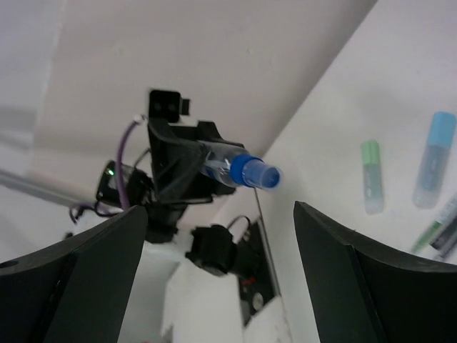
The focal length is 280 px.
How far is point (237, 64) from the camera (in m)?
0.670
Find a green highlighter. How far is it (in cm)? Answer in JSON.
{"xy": [373, 194], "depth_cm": 39.2}
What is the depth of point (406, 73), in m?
0.430
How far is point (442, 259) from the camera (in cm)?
28.8
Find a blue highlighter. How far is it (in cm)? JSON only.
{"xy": [435, 156], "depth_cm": 32.7}
